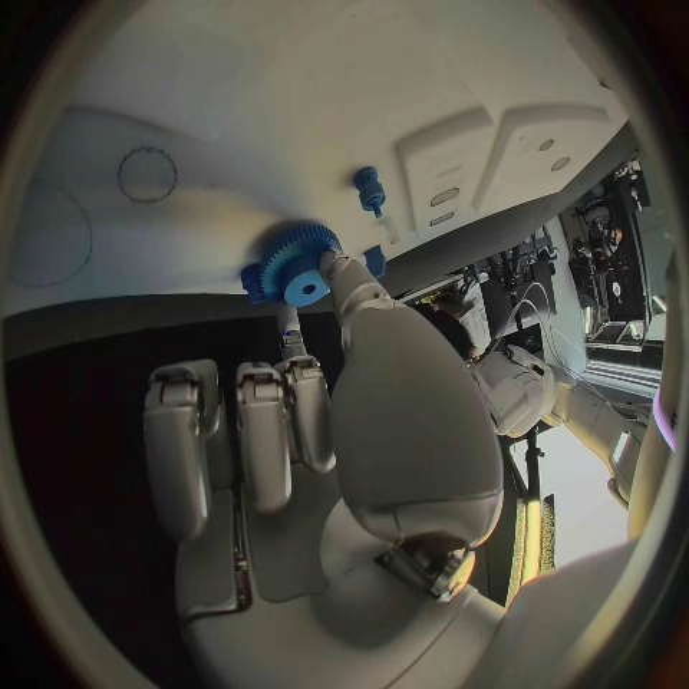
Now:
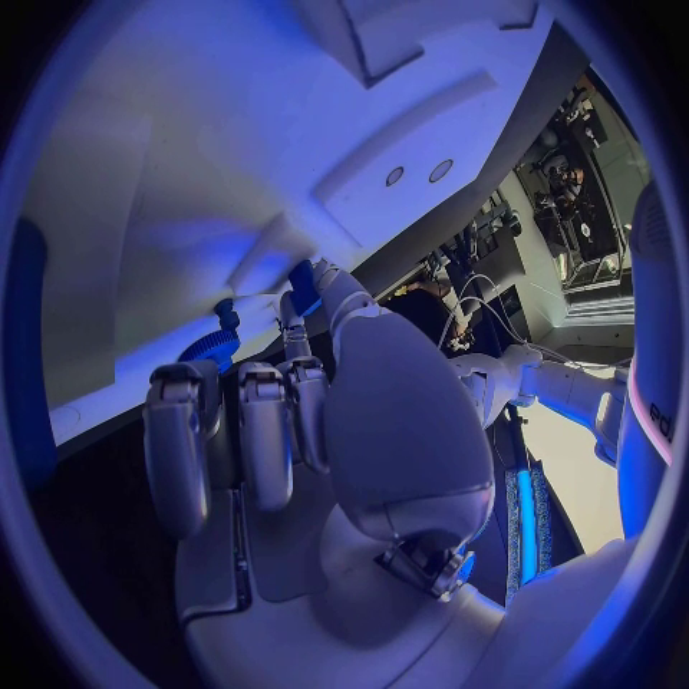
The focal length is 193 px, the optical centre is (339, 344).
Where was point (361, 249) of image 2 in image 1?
[471, 208]
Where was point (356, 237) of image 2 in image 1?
[489, 187]
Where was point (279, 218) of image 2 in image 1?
[481, 113]
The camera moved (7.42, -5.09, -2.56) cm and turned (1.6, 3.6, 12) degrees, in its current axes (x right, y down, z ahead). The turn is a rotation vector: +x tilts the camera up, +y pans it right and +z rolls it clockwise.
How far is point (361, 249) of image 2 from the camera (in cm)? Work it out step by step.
Same point in image 1: (471, 208)
Lens distortion: too large to triangulate
Estimated depth ≈ 18.2 cm
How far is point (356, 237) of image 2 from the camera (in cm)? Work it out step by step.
Same point in image 1: (489, 187)
Lens distortion: too large to triangulate
Estimated depth ≈ 14.0 cm
